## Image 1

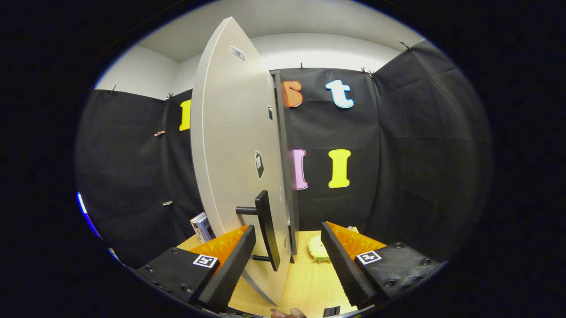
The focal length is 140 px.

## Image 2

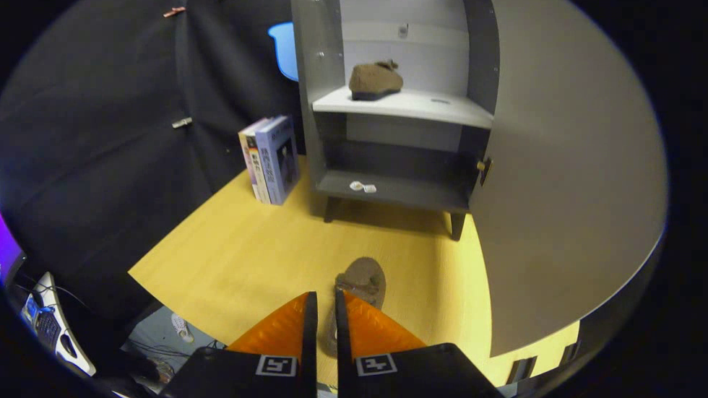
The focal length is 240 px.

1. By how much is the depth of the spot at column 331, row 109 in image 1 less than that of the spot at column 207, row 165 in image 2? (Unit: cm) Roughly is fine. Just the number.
13
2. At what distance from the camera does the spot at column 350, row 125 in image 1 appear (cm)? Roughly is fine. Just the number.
77
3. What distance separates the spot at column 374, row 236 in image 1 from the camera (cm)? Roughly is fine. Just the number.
78
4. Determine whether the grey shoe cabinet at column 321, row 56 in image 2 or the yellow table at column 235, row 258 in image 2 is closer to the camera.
grey shoe cabinet
